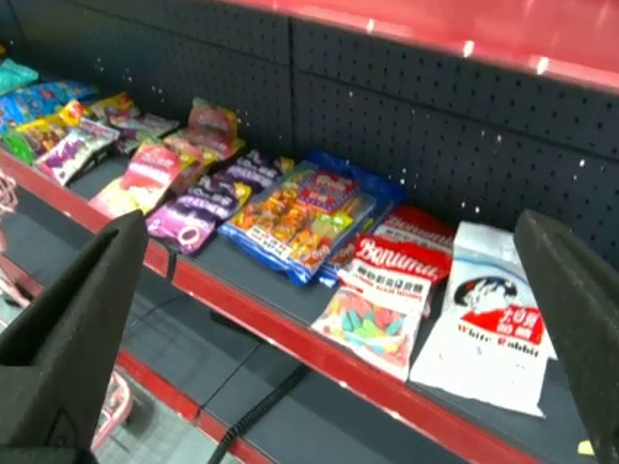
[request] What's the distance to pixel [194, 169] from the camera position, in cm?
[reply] 81.8 cm
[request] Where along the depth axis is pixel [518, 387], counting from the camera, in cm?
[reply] 52.8 cm
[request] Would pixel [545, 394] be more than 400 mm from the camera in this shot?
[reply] Yes
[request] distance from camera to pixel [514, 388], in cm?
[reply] 52.8 cm
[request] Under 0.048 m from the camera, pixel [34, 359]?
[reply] No
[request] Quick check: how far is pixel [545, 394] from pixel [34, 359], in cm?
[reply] 57.3 cm
